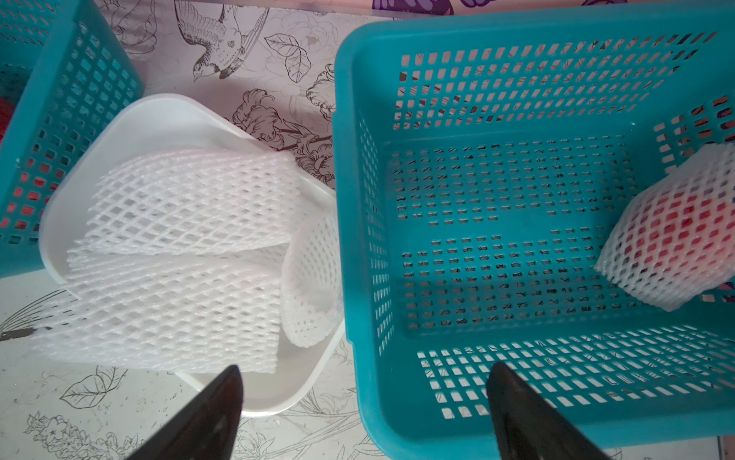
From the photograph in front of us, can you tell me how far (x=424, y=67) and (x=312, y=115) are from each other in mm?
132

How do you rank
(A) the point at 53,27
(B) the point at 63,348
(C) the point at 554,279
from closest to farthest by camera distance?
(B) the point at 63,348 → (A) the point at 53,27 → (C) the point at 554,279

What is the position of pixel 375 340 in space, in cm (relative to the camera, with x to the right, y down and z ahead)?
(0.4, 6.0, 15.8)

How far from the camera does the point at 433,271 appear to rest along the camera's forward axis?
0.870 ft

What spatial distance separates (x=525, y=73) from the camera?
0.23 m

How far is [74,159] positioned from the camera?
0.22m

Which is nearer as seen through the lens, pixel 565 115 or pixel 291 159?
pixel 291 159

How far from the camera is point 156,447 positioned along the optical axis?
6.2cm

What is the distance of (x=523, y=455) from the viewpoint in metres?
0.08

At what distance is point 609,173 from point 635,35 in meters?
0.12

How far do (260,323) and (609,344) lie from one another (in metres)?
0.28

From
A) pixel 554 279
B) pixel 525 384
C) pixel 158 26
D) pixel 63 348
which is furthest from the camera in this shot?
pixel 158 26

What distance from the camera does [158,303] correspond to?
0.564 feet

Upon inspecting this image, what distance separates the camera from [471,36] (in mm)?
194

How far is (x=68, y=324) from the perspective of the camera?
0.16 metres

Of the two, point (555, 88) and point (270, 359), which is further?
point (555, 88)

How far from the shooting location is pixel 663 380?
0.18 metres

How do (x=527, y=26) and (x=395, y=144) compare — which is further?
(x=395, y=144)

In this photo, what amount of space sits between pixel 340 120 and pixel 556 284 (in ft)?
0.82

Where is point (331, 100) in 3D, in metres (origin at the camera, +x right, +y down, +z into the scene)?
(-0.040, -0.133, 0.295)

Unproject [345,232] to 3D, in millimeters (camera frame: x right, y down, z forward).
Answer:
(-14, 1, 166)

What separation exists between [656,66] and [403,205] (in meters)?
0.24

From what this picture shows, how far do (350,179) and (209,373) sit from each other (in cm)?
16.3
